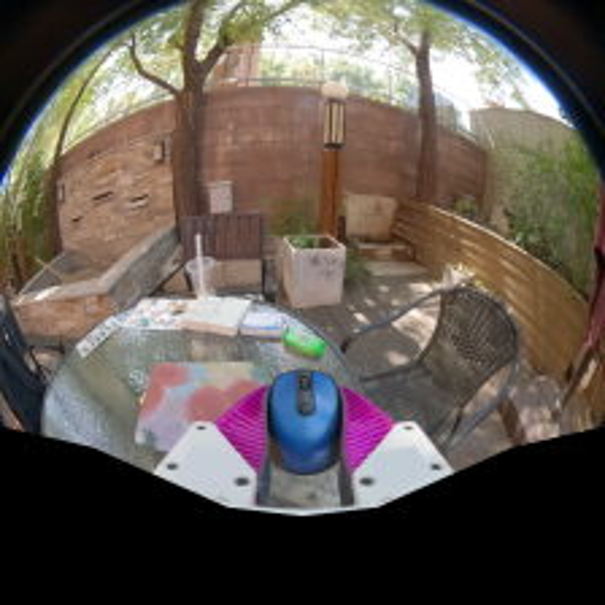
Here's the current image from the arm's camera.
(1) Which object lies further away from the lens, the papers at 185,401 or the point at 428,212?
Solution: I'd go with the point at 428,212.
(2) From this vantage point, how far off is the point at 166,274?
Solution: 6.6 feet or so.
(3) quick q: the point at 139,176 under 3.4 feet from the cam?
Solution: No.
